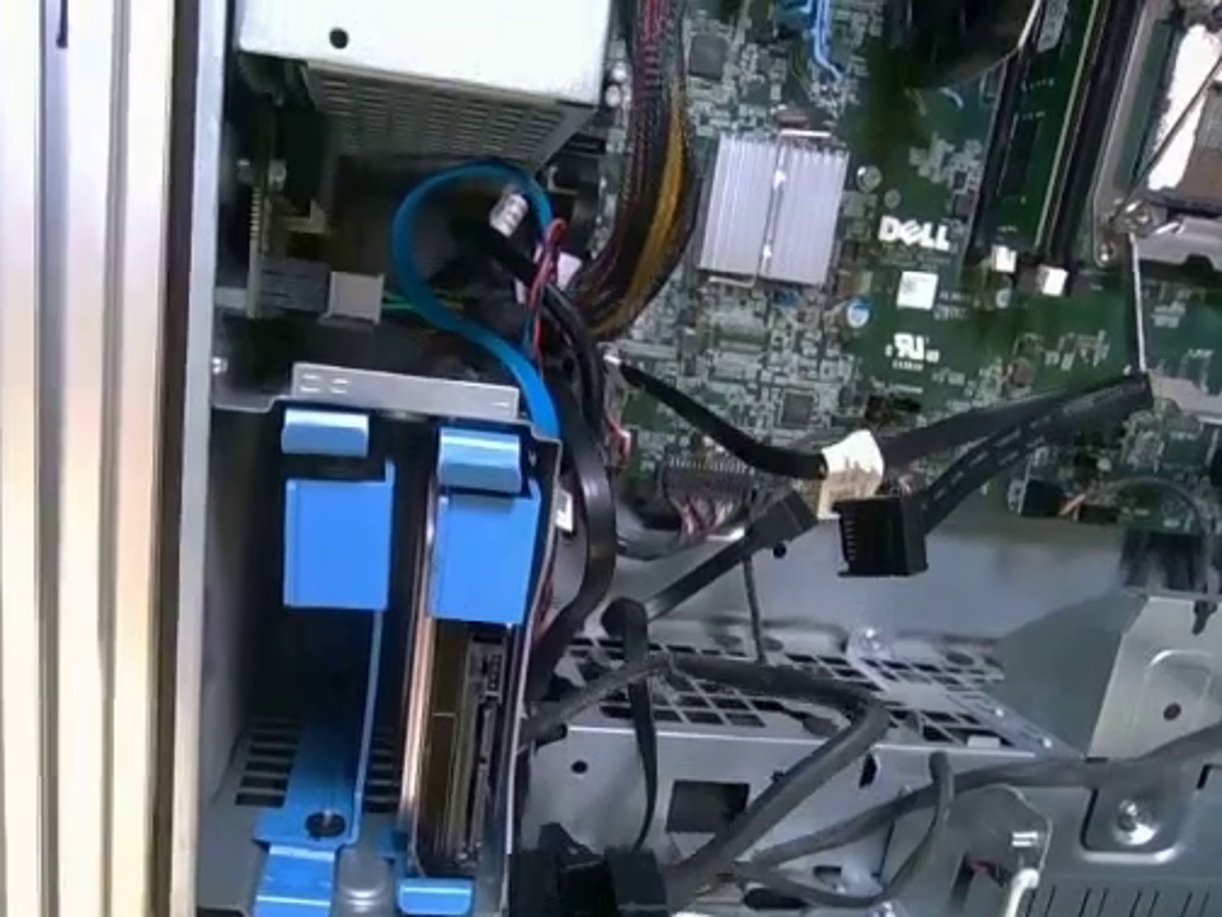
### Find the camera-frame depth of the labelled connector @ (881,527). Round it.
Roughly 16 centimeters.

